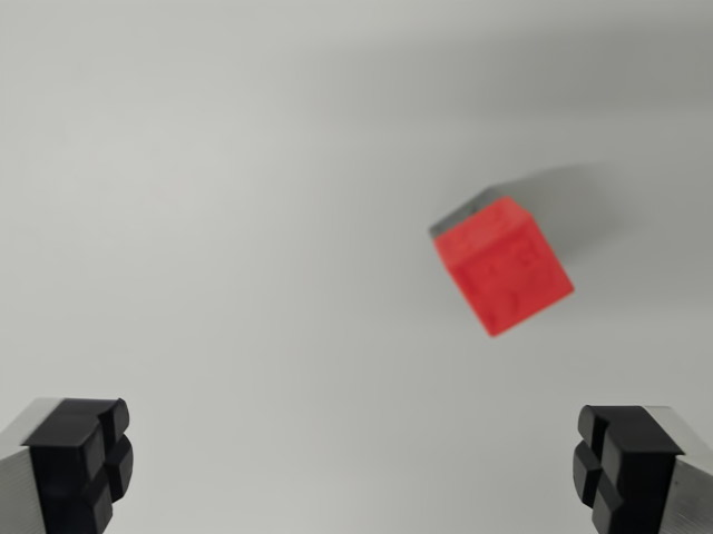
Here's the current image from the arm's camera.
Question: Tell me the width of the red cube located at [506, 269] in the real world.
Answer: Approximately 5.4 cm

